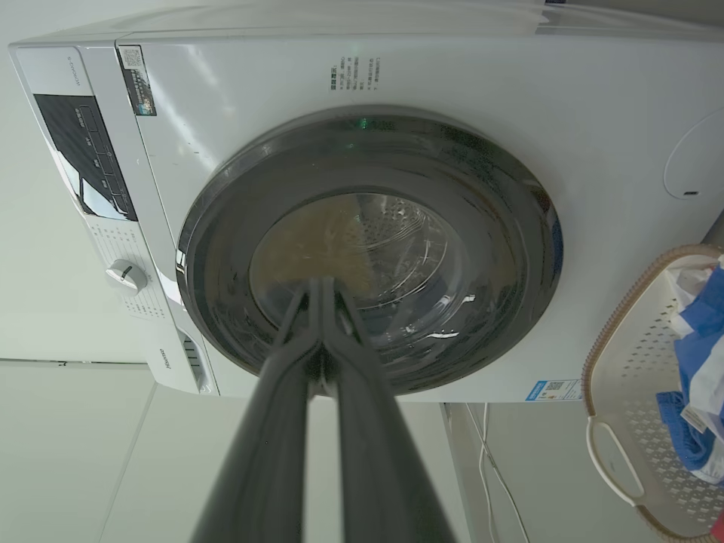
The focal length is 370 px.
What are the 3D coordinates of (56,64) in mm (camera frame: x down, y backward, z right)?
(-214, -336, -312)

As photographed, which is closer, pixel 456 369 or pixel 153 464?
pixel 456 369

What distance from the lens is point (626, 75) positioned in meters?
0.375

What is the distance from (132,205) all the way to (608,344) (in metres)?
0.655

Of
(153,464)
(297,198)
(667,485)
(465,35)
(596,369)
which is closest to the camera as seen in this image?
(465,35)

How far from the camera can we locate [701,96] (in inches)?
15.60

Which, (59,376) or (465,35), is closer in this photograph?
(465,35)

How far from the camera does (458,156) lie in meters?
0.371

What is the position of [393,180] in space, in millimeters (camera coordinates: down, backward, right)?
(-96, -398, 32)

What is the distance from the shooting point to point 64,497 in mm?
1229

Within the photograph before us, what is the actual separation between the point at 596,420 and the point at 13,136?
5.447 feet

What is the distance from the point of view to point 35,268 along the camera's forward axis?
4.552 ft

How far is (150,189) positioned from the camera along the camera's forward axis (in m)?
0.413

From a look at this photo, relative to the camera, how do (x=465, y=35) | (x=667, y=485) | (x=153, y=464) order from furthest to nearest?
(x=153, y=464) > (x=667, y=485) > (x=465, y=35)

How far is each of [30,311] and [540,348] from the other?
80.77 inches

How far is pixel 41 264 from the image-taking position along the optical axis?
4.503 feet

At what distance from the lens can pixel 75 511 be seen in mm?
1194

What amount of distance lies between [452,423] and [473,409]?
0.383 ft

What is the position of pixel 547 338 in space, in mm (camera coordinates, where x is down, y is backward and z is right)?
(105, -622, 291)

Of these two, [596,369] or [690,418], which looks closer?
[690,418]

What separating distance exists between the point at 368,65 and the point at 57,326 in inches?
78.63

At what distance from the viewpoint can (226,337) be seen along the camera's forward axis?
530 millimetres

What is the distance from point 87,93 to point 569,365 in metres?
0.797
